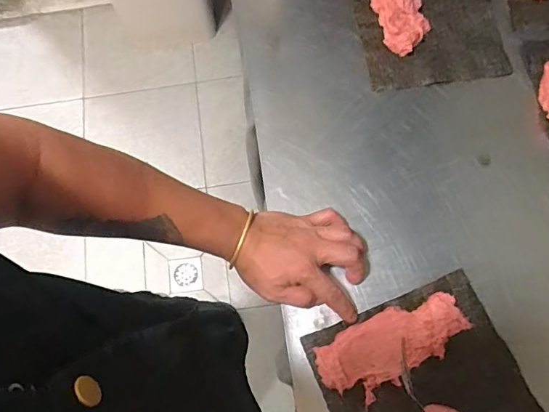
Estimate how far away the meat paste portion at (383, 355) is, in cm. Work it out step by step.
Edges: (322, 384), (454, 298)
Physical size ≈ 16.9 cm
Size in the image = √((454 − 322)² + (384 − 298)²) = 158 px
Focal length ≈ 440 px
Depth = focal length × physical size ÷ size in the image = 440 × 16.9 ÷ 158 = 47.1 cm
